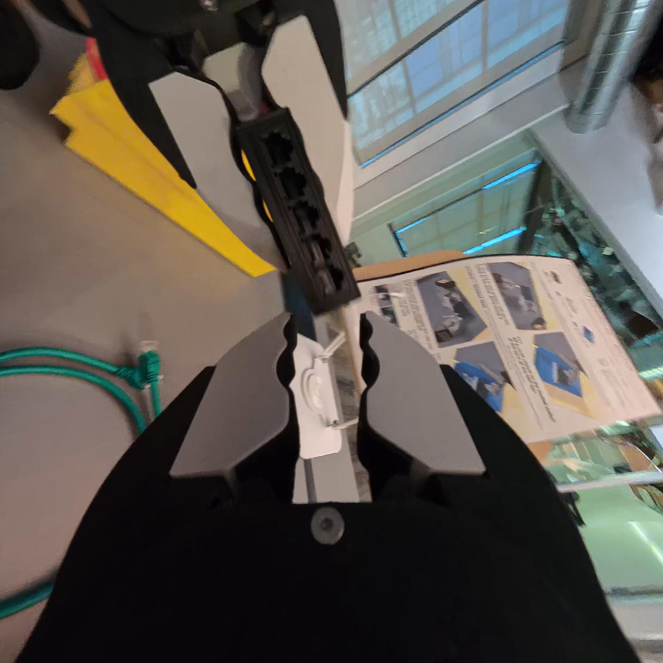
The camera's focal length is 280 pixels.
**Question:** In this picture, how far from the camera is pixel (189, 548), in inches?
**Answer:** 1.9 in

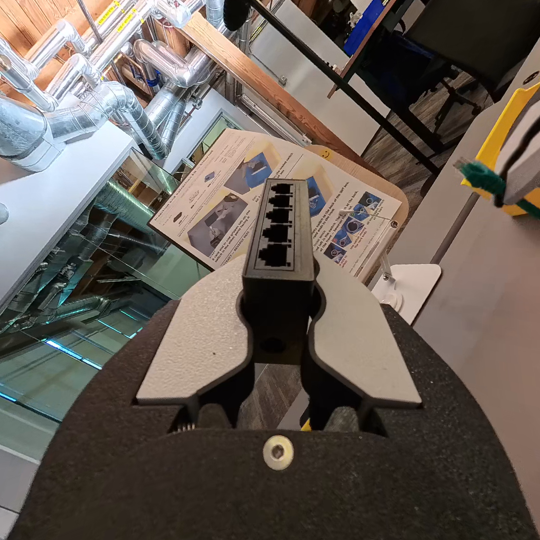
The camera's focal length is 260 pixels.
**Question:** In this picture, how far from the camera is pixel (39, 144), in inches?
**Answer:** 86.5 in

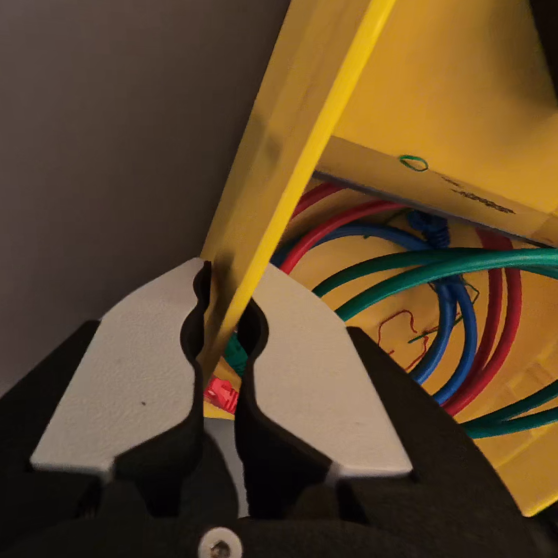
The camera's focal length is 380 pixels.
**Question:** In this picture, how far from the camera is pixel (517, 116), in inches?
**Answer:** 7.7 in

